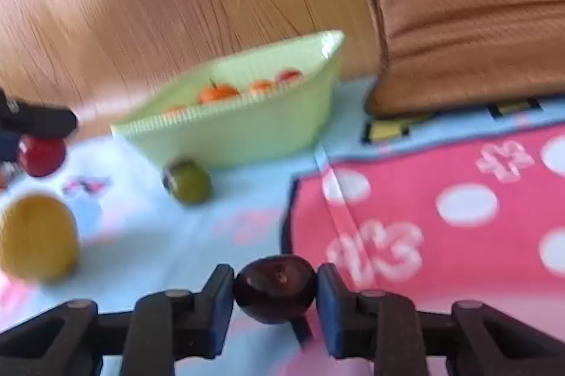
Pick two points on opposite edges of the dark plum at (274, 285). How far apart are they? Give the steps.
Actual size ≈ 2.1 cm
Endpoints: (269, 256), (282, 323)
Size in pixels = √((282 − 269)² + (323 − 256)²) = 68 px
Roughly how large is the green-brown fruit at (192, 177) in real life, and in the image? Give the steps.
Actual size ≈ 2.7 cm
Endpoints: (173, 197), (203, 167)
Size in pixels = √((203 − 173)² + (197 − 167)²) = 42 px
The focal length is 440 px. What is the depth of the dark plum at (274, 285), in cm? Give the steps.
Depth = focal length × actual size / size in pixels = 440 × 2.1 / 68 = 13.6 cm
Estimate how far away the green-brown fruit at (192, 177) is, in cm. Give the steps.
Depth = focal length × actual size / size in pixels = 440 × 2.7 / 42 = 28.3 cm
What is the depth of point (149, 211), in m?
0.303
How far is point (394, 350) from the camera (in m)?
0.071
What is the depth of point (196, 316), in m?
0.096
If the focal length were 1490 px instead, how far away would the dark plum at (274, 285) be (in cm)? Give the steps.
Depth = focal length × actual size / size in pixels = 1490 × 2.1 / 68 = 46.0 cm
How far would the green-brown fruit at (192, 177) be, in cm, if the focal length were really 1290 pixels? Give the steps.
Depth = focal length × actual size / size in pixels = 1290 × 2.7 / 42 = 82.9 cm
